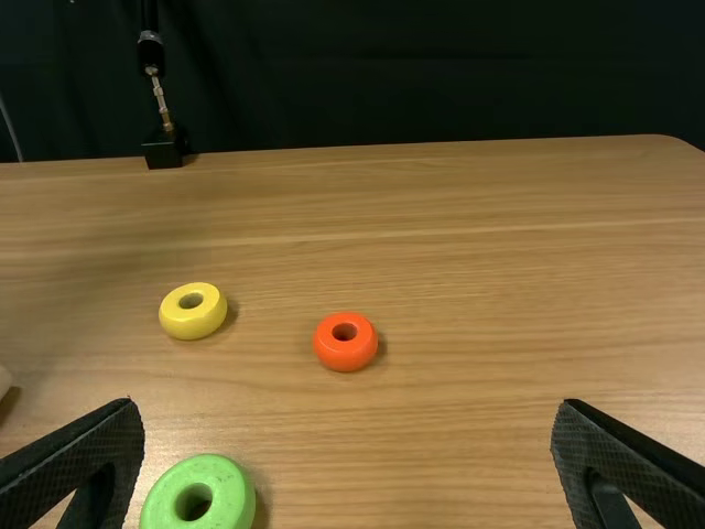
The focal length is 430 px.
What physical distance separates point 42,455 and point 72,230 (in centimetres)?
45.3

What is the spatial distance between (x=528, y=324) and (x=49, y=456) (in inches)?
12.05

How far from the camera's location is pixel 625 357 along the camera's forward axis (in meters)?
0.28

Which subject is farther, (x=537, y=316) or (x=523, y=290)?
(x=523, y=290)

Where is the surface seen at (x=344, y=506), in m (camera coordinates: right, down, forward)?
(-0.001, 0.122, 0.216)

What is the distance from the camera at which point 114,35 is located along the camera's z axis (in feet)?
1.99

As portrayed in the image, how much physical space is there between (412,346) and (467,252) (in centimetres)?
12.8

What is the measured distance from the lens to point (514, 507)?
0.21 m

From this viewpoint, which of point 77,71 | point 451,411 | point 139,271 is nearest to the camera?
point 451,411

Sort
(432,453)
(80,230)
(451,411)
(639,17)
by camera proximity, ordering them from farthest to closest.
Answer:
(639,17)
(80,230)
(451,411)
(432,453)

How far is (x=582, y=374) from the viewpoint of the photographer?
0.906ft

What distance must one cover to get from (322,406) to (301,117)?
50.7 centimetres

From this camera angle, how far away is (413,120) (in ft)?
2.14

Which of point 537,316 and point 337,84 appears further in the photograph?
point 337,84

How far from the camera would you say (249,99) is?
64.6 centimetres

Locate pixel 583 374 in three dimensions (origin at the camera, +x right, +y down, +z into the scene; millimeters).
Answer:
(155, 70, 276)

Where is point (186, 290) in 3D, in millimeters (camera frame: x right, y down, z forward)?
(-122, 18, 329)

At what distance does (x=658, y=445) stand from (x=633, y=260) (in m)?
0.36

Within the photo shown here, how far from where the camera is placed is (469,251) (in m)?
0.39

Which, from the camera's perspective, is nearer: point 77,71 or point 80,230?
point 80,230

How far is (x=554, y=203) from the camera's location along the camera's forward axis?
1.486 ft

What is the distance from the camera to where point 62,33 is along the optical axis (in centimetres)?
60.9

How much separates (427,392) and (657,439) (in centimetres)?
12.9
